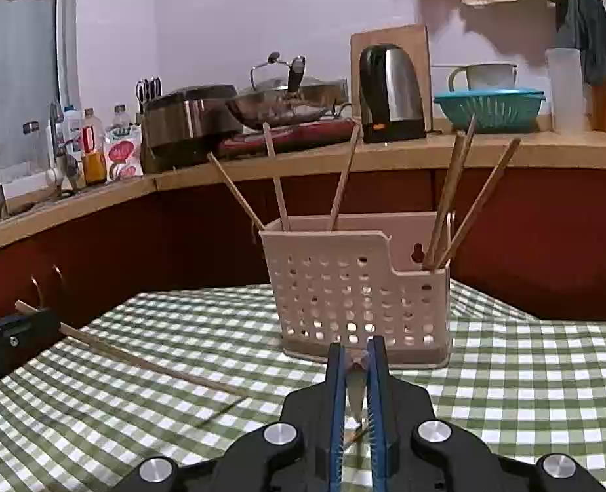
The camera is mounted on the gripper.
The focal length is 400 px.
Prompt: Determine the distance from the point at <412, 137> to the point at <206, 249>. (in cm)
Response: Approximately 57.0 centimetres.

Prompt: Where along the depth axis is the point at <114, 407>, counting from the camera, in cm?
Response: Close to 38.0 centimetres.

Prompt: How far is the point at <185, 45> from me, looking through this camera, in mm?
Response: It's roughly 1540 millimetres from the lens.

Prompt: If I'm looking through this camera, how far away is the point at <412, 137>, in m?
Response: 0.845 metres, roughly.

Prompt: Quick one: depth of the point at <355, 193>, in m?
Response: The point at <355, 193> sits about 0.755 metres away.

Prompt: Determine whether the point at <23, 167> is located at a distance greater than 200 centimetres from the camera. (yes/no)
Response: no

